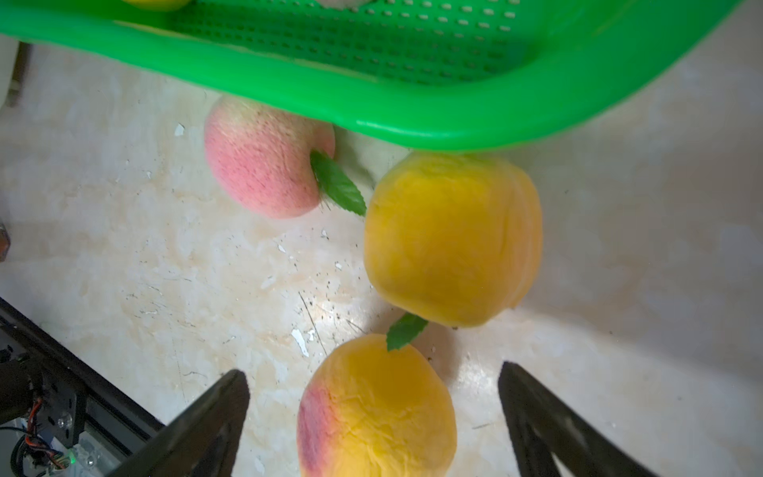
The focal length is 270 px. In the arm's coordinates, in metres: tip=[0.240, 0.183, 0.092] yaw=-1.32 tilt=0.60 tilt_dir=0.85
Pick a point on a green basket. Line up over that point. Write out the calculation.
Green basket: pixel (547, 63)
Where the gripper would land: (401, 344)
Error right in the image ≈ 0.051 m
Error up in the image ≈ 0.089 m
Image right, in the arm's axes = (cos(yaw), sin(yaw)) = (cos(-1.32), sin(-1.32)) = (0.248, -0.969)
Image up, in the arm's axes = (-sin(yaw), cos(yaw)) = (0.969, 0.248)
Move = error right × image right + error up × image up = 0.051 × (0.248, -0.969) + 0.089 × (0.969, 0.248) = (0.099, -0.027) m
Target = tip + move = (0.240, 0.183) + (0.099, -0.027) = (0.339, 0.156) m
Length of the move = √(0.099² + (-0.027)²) = 0.103 m
Lined up already (within 0.02 m)? 0.103 ≥ 0.02, so no
